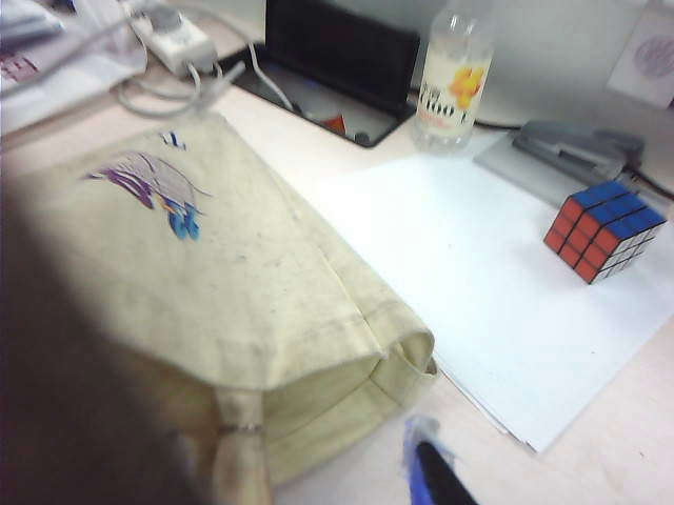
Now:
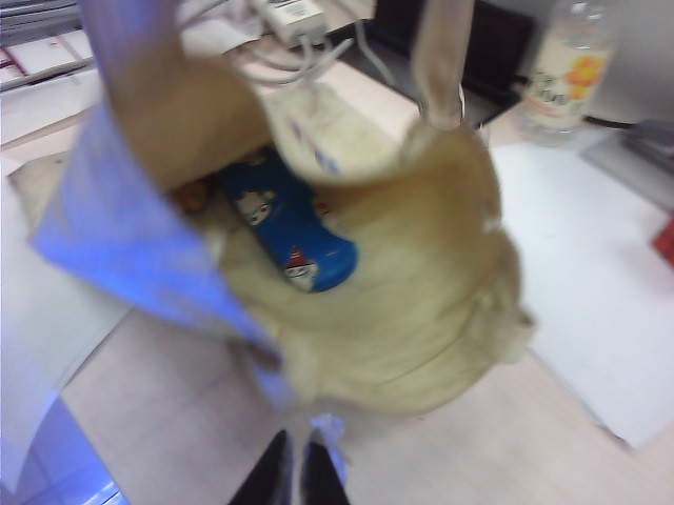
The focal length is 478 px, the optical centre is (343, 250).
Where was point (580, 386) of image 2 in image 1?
[486, 396]
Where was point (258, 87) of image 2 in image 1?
[148, 122]
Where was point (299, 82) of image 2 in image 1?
[190, 113]
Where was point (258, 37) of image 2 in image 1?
[144, 69]
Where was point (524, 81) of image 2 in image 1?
[417, 93]
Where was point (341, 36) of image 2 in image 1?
[232, 61]
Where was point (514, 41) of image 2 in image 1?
[401, 55]
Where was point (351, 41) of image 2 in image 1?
[244, 65]
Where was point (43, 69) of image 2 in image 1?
out of view
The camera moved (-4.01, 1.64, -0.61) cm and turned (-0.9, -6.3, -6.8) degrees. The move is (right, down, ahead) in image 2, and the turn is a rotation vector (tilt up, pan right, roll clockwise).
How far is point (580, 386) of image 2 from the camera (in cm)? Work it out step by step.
In image 1: (486, 396)
Lens distortion: small
With the camera's turn undone = (486, 396) rotated by (0.9, 6.3, 6.8) degrees = (526, 413)
Shift in x = 526 - 580 = -54 px
Pixels from centre = 526 - 343 = 183 px
Depth = (focal length * move right - pixels from centre * move ahead) / shift = (478 * (-4.01) - 183 * (-0.61)) / (-54) = (-1916.78 - (-111.63)) / (-54) = -1805.15 / (-54) = 33.4 cm
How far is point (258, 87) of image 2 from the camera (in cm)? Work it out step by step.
In image 1: (148, 122)
Lens distortion: small
With the camera's turn undone = (148, 122) rotated by (0.9, 6.3, 6.8) degrees = (222, 100)
Shift in x = 222 - 258 = -36 px
Pixels from centre = 222 - 343 = -121 px
Depth = (focal length * move right - pixels from centre * move ahead) / shift = (478 * (-4.01) - (-121) * (-0.61)) / (-36) = (-1916.78 - 73.81) / (-36) = -1990.59 / (-36) = 55.3 cm
